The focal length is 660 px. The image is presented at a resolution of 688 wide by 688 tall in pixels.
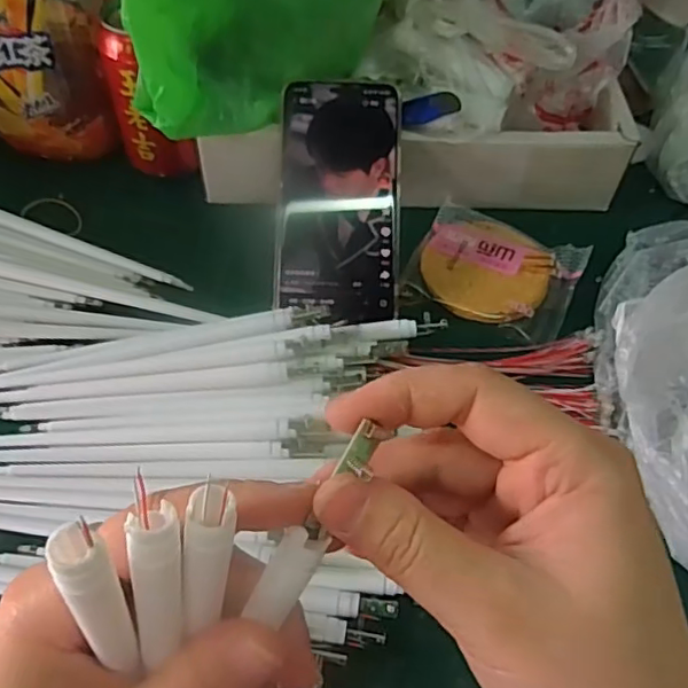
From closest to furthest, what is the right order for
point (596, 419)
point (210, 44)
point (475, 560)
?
point (475, 560) → point (596, 419) → point (210, 44)

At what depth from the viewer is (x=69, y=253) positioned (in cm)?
43.9

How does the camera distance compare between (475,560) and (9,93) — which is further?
(9,93)

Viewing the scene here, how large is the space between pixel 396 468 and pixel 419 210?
331mm

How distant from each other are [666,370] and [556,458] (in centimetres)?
21.0

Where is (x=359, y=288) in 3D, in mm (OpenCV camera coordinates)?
(10, -35, 417)

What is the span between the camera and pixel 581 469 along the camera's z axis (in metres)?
0.154

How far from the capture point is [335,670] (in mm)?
297

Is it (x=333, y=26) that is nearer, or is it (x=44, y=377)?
(x=44, y=377)

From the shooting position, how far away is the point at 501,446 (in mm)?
163

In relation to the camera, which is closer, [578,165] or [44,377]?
[44,377]

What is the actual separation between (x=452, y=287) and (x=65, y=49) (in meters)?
0.302

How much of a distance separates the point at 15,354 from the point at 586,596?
359 mm

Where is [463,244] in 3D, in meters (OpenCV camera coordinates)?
(0.083, -0.069, 0.458)

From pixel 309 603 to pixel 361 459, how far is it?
0.166 metres

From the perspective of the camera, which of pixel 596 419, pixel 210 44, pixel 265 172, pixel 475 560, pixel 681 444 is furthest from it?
pixel 265 172

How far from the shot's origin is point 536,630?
0.479 feet

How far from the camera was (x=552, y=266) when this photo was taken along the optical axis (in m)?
0.443

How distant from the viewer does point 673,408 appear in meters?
0.340

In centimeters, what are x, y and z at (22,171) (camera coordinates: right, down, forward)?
(-25.8, -13.8, 52.8)

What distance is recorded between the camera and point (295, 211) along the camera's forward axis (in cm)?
41.6

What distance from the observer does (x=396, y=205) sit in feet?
1.384

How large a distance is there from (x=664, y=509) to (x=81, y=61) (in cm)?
45.3
